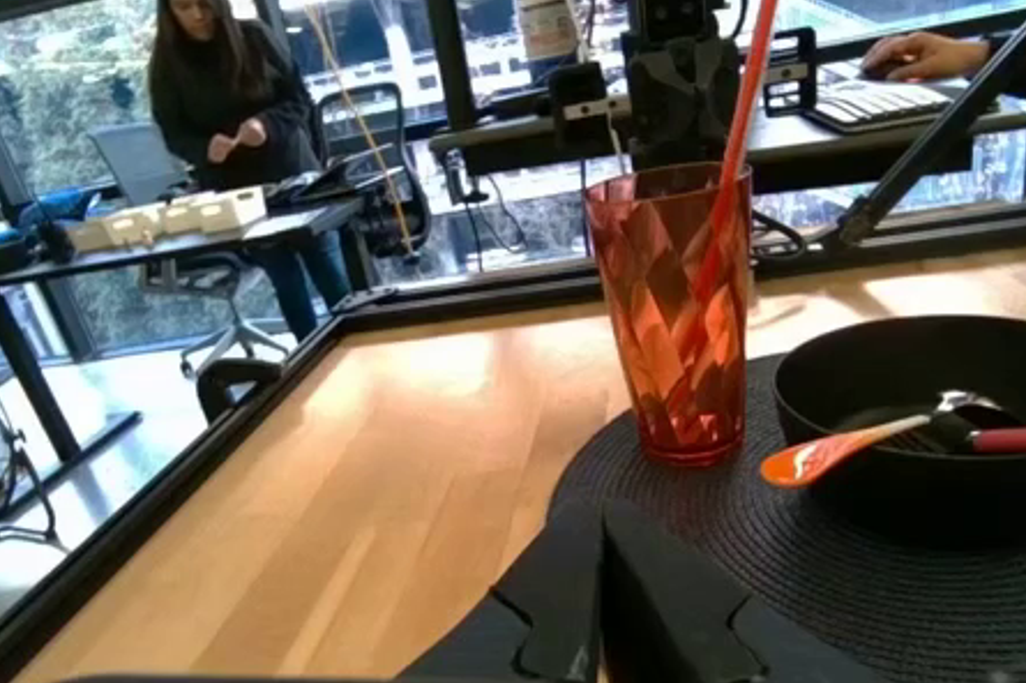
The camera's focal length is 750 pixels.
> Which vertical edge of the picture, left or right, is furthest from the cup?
left
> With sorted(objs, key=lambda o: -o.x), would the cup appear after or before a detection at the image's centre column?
before
